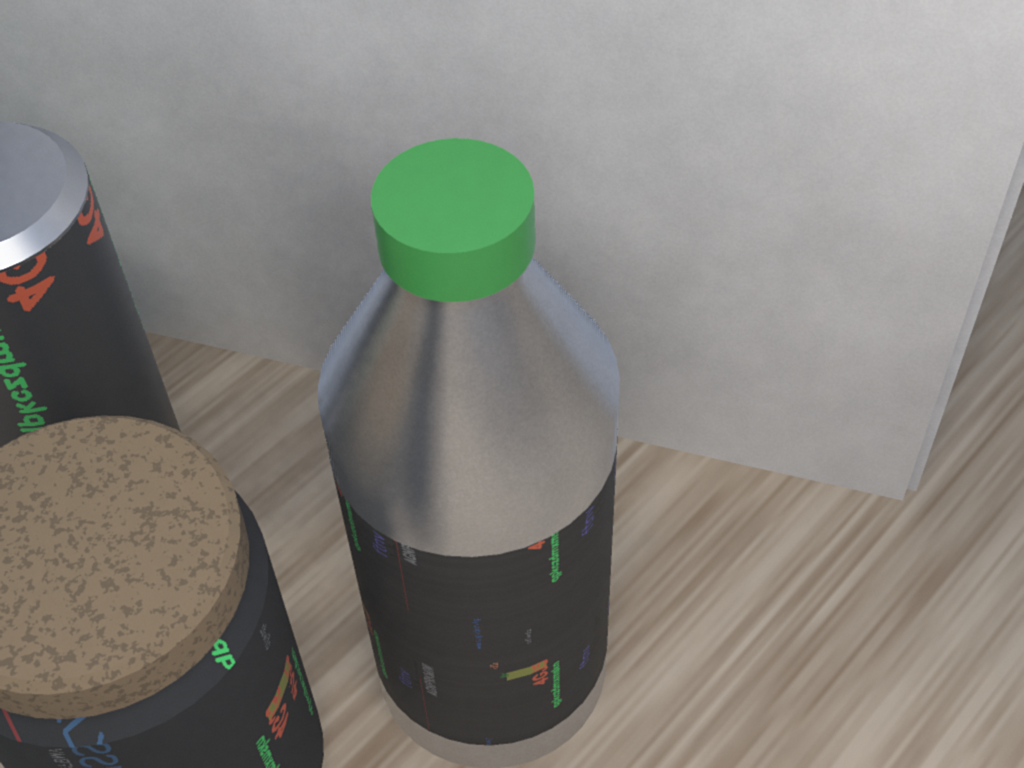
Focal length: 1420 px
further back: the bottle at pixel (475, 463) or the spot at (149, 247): The spot at (149, 247)
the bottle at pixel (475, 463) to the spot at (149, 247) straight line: 21 cm
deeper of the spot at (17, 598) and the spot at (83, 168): The spot at (83, 168)
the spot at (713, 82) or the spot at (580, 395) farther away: The spot at (713, 82)
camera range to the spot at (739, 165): 35 cm
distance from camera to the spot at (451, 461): 28 cm
